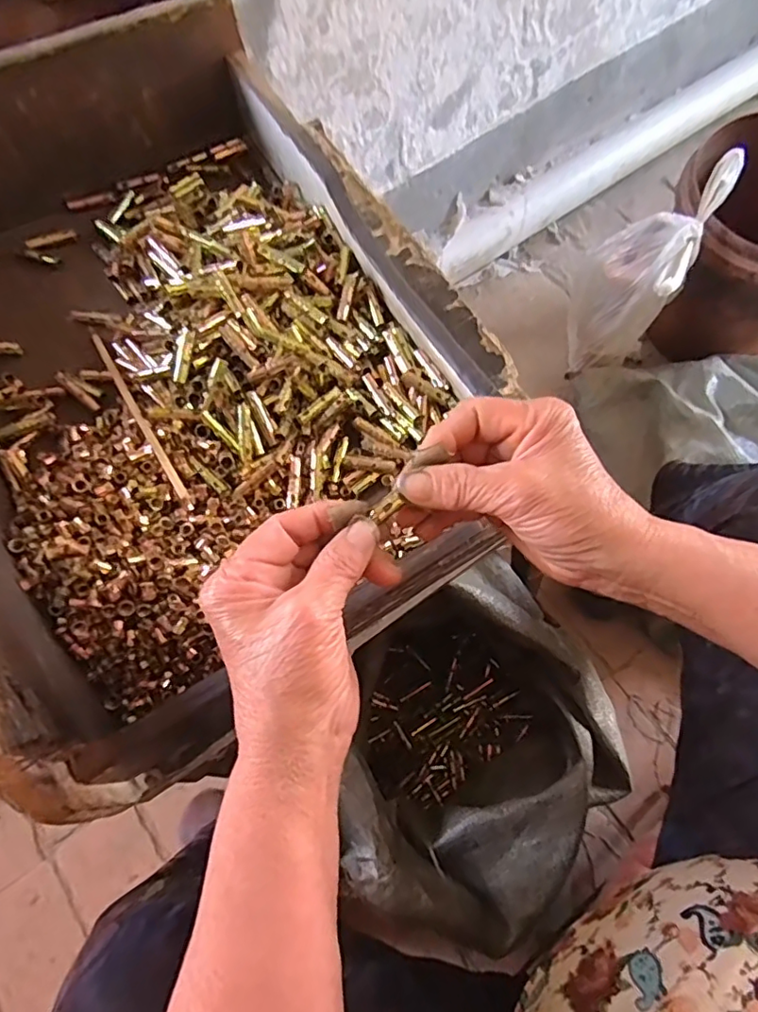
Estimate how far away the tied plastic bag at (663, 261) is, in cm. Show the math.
Edge pixels: (727, 150), (575, 374)
True size ≈ 36.2 cm
Size in pixels = √((727 - 575)² + (374 - 150)²) = 271 px
Focal length ≈ 580 px
Distance from the camera = focal length × true size / size in pixels = 580 × 36.2 / 271 = 77.5 cm
